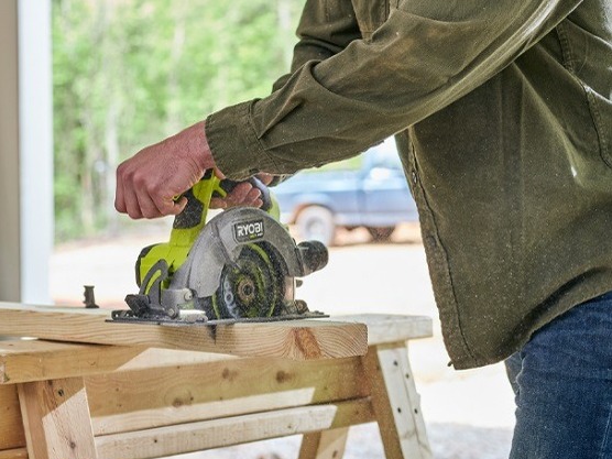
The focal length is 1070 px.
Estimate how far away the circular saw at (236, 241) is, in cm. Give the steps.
Edge pixels: (112, 316), (325, 316)
Physical size ≈ 35.7 cm
Size in pixels = 325 - 112 = 213 px
Depth = focal length · physical size / size in pixels = 1070 · 35.7 / 213 = 179.3 cm
